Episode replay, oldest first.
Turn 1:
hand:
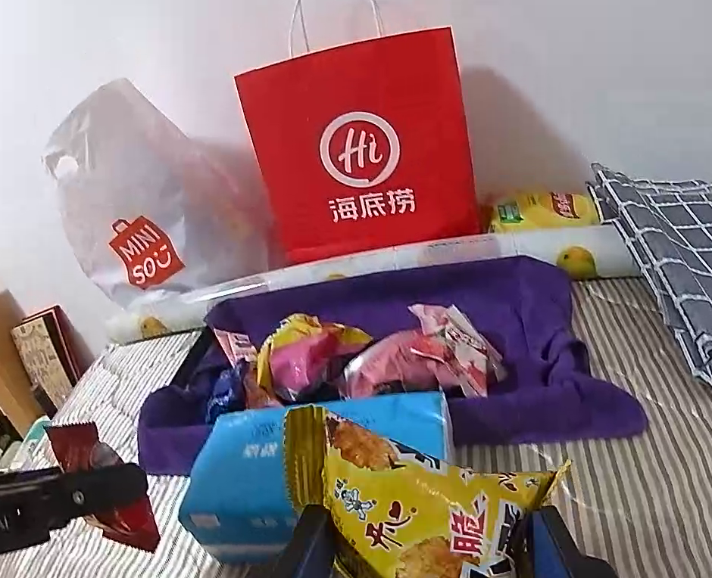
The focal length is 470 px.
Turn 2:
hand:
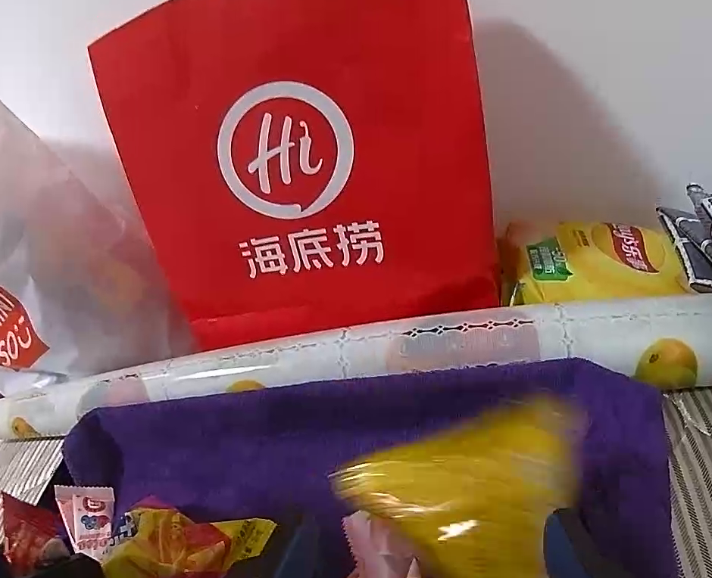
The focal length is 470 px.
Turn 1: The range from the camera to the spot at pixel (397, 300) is 18.5 inches.
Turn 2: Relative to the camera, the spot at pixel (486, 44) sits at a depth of 12.7 inches.
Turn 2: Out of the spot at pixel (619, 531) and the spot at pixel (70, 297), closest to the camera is the spot at pixel (619, 531).
